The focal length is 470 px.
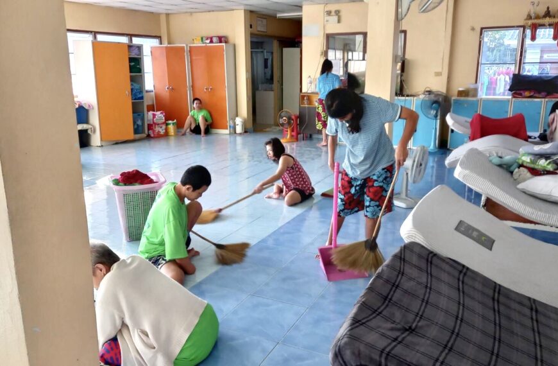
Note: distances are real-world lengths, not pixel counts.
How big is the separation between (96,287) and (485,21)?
761 cm

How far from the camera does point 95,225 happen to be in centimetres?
421

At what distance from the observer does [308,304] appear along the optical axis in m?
2.77

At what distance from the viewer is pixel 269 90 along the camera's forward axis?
1173 centimetres

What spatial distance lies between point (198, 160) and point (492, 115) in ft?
15.7

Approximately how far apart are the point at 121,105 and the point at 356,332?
8388 millimetres

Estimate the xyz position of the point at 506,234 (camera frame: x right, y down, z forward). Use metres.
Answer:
(1.00, 0.22, 2.05)

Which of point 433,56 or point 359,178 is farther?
point 433,56

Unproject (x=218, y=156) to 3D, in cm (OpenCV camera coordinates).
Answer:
(-97, -43, 747)

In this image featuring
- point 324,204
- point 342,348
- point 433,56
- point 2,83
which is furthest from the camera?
point 433,56

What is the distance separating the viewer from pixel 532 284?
5.87 feet

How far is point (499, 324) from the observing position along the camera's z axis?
1.49 metres

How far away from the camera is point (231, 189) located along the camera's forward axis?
212 inches

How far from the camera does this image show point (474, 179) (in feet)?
9.02

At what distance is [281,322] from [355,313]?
1.37 m

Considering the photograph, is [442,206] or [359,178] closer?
[442,206]

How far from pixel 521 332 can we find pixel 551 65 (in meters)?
7.39

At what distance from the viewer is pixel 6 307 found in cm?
105

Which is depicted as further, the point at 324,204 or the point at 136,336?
the point at 324,204

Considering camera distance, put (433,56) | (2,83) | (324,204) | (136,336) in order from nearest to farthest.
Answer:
1. (2,83)
2. (136,336)
3. (324,204)
4. (433,56)

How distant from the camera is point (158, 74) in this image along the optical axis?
10242 mm

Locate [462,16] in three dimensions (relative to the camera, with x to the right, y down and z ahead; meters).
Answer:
(3.06, -2.79, 7.79)

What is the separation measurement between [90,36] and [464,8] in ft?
22.3
